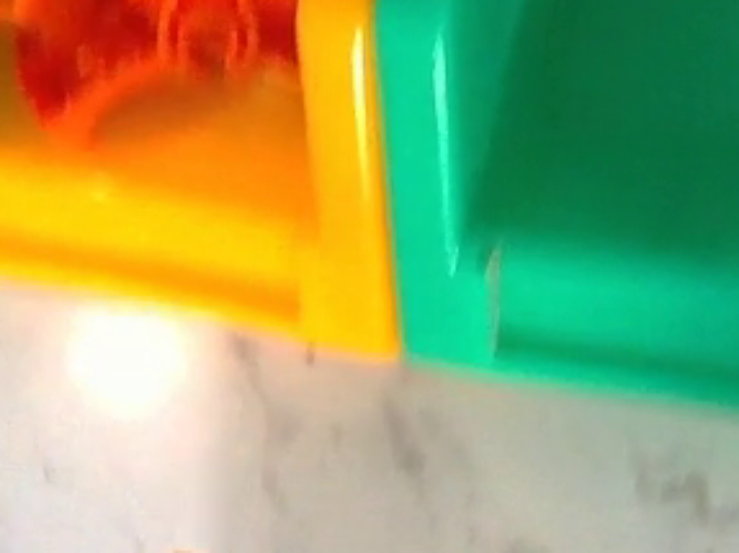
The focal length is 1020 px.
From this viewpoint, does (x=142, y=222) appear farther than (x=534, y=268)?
Yes

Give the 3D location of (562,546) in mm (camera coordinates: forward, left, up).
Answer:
(188, -36, -50)

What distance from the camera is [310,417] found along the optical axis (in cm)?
20.6

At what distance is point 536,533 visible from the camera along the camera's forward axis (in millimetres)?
190

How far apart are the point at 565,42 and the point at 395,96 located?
0.079 meters

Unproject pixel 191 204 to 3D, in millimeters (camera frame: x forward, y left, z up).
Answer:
(167, 28, 12)

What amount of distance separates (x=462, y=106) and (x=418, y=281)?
3.1cm

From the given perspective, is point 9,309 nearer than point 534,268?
No

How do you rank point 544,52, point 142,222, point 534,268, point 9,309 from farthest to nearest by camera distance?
point 9,309, point 544,52, point 142,222, point 534,268

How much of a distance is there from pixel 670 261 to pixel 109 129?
12.2 cm

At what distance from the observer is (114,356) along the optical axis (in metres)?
0.220

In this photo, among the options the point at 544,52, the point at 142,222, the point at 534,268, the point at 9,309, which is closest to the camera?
the point at 534,268

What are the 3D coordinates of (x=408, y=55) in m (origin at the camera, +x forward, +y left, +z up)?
(0.128, -0.005, 0.028)

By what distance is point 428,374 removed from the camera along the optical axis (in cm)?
20.0

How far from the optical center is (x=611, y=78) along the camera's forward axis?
0.196 m

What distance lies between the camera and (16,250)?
0.616 ft

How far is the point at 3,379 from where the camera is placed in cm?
22.6

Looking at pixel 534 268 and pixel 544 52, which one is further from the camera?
pixel 544 52

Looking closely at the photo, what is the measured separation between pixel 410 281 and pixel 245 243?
1.15 inches

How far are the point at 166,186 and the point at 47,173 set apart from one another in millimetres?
21

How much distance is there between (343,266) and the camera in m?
0.159

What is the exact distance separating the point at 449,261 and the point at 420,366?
55mm

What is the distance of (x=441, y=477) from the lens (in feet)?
0.645
